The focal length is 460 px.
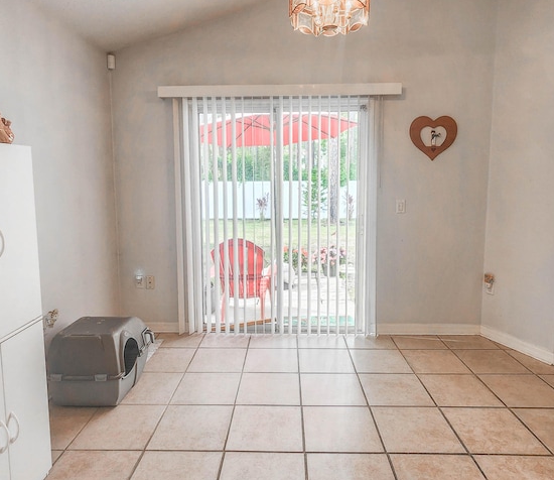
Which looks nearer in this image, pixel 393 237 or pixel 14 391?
pixel 14 391

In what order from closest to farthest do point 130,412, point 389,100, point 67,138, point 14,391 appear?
point 14,391 → point 130,412 → point 67,138 → point 389,100

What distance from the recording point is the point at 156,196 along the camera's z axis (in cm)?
401

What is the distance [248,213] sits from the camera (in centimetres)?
391

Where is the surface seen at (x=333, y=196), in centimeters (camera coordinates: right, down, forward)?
(47, -36, 385)

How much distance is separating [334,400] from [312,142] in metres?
2.04

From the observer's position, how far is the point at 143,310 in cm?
413

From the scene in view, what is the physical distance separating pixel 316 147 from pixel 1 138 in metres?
2.39

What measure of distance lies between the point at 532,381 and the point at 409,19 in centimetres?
290

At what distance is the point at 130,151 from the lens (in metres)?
3.98

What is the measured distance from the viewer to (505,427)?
248 centimetres

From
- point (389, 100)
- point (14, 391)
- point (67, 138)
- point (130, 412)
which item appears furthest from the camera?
point (389, 100)

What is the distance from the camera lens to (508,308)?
12.2 feet

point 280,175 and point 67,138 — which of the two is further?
point 280,175

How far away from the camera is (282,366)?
334 centimetres

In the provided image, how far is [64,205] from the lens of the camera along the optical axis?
10.3 feet

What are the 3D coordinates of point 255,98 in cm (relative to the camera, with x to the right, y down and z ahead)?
(-18, -117, 386)

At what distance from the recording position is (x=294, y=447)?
2.31 m

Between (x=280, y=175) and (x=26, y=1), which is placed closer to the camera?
(x=26, y=1)

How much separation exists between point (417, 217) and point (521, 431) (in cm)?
193

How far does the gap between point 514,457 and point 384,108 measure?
106 inches

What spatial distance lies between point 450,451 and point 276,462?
87 cm

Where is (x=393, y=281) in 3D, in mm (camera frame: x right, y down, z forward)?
(1008, 362, 3995)
